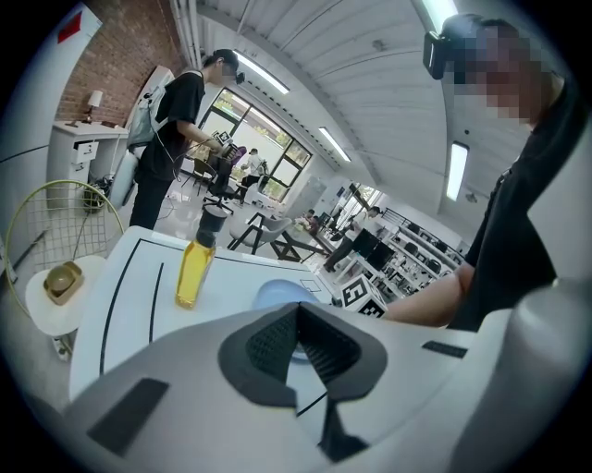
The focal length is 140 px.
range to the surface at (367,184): 3.96 meters
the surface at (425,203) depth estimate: 2.82 meters
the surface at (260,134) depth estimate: 3.50 meters
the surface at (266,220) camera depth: 1.66 meters
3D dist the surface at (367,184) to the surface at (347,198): 0.90 meters
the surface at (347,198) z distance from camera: 4.70 meters
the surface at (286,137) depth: 3.86 meters
